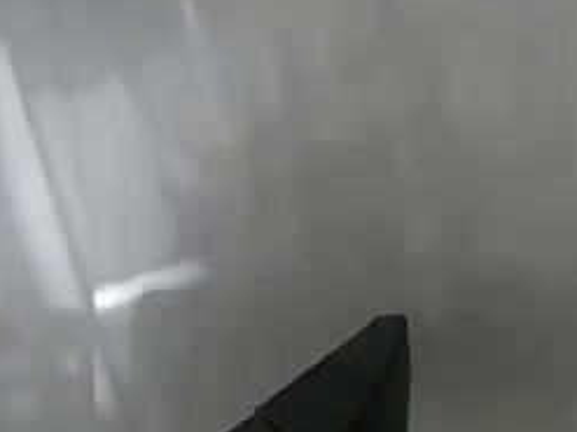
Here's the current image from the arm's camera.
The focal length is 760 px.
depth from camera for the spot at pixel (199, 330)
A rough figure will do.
11 cm
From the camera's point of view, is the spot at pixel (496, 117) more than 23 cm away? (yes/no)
No
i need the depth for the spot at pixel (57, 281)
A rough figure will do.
11 cm
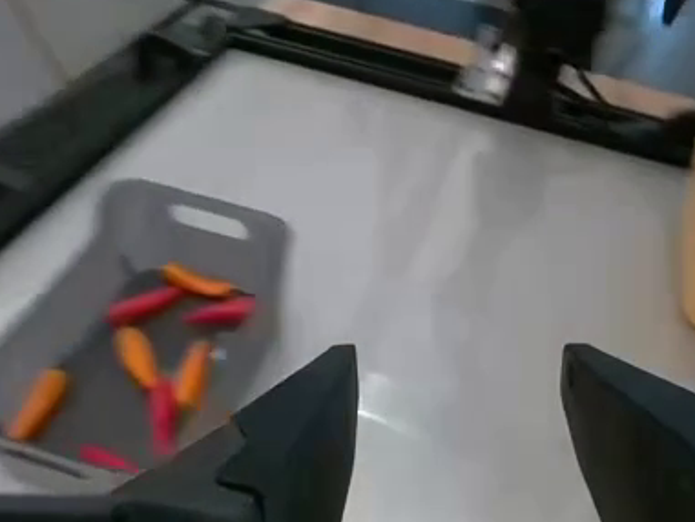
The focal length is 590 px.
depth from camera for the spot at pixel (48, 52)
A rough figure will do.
250 cm
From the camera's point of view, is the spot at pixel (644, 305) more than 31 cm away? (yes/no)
Yes
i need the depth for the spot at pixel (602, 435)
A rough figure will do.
9 cm
